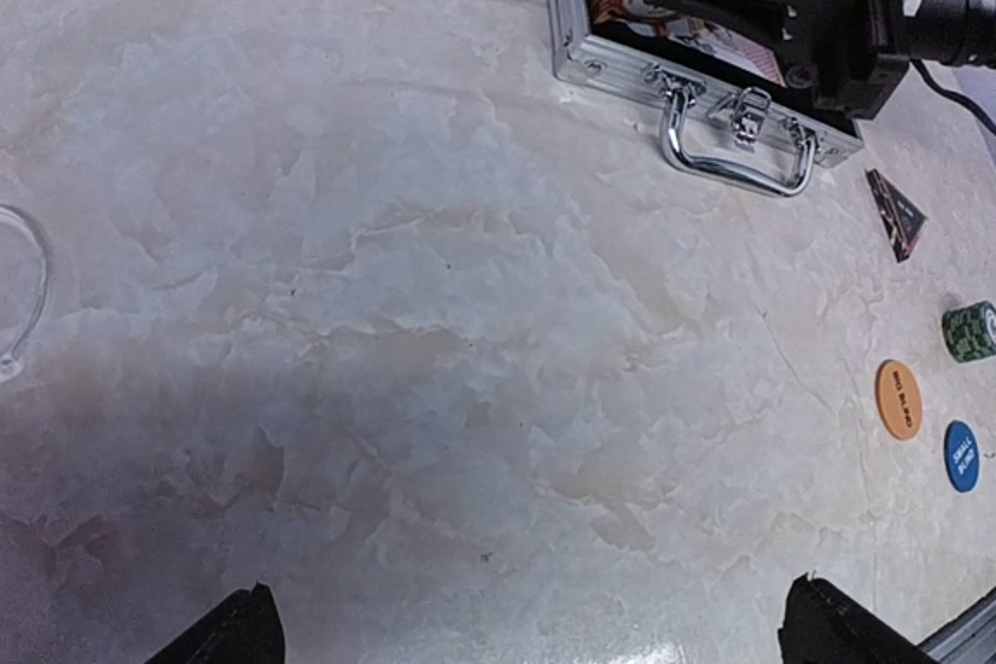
**Question:** For alignment with the metal handle seen at (680, 99), is a rightward move of the end effector required?
**Answer:** Yes.

**Question:** Gripper vs the metal handle seen at (680, 99) in the camera picture: move up or move down to point straight at it?
**Answer:** Up.

**Question:** What's the forward offset of the metal handle seen at (680, 99) from the fingertips along the tool axis?
**Answer:** 237mm.

